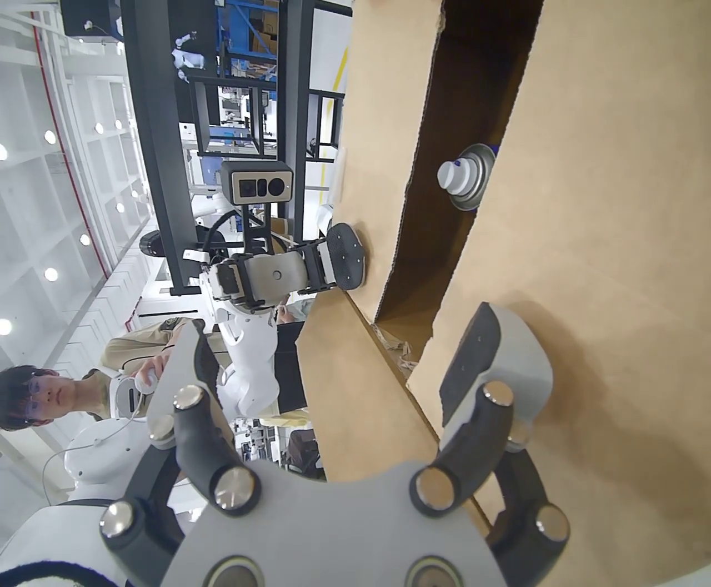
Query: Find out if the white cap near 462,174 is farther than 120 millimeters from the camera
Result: yep
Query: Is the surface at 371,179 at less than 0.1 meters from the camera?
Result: nope
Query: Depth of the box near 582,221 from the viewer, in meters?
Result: about 0.075 meters
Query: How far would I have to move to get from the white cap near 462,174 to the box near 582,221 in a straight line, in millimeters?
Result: about 99 millimeters
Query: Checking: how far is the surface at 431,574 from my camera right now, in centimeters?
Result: about 4.6 centimeters
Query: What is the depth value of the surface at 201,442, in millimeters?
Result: about 66 millimeters
